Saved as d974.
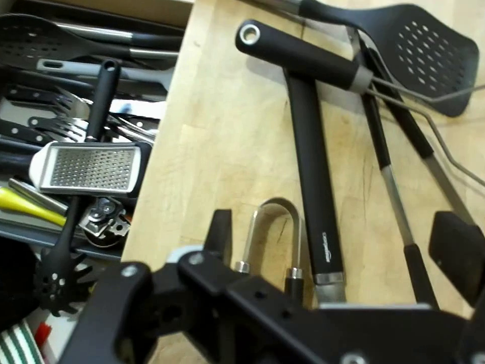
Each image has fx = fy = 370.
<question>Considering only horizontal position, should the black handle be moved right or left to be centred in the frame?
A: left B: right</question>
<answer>A: left</answer>
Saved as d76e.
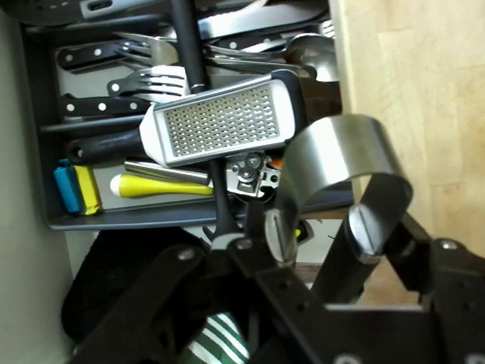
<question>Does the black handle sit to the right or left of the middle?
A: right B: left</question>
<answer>B: left</answer>
